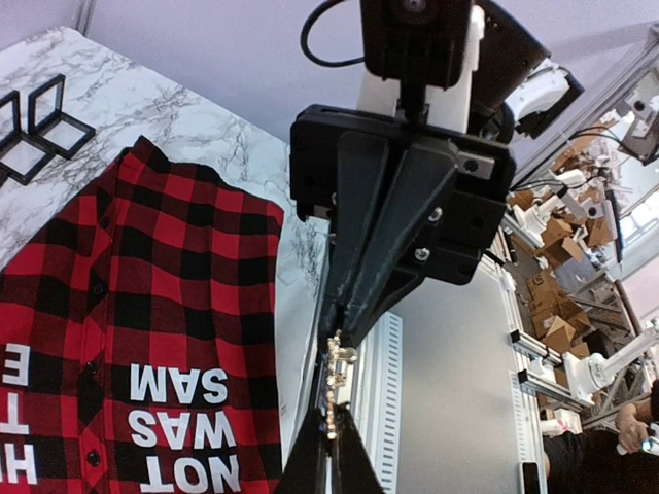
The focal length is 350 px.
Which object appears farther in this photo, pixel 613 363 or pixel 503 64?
pixel 613 363

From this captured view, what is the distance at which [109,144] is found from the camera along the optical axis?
42.6cm

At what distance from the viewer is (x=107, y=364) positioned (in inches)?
10.80

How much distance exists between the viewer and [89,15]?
1.787 feet

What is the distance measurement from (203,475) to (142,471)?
2.25 inches

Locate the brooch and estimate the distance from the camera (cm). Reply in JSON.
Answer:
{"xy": [332, 383], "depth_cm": 8.3}

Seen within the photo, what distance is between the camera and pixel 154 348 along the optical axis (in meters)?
0.311

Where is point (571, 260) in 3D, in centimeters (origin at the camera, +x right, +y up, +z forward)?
(300.9, -22.6, 358.3)

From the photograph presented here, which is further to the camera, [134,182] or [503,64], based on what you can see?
[134,182]

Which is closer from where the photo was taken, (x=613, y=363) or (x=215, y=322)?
(x=215, y=322)

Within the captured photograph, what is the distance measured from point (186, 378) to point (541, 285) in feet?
11.550

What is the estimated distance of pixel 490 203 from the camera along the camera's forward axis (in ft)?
0.436

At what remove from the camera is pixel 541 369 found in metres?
0.721

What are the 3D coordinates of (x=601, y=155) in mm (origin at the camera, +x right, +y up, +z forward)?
(3041, 955, 2975)

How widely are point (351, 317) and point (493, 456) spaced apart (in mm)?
614

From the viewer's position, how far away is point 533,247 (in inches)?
49.46

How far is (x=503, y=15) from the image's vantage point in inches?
5.73

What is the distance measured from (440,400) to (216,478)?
380mm
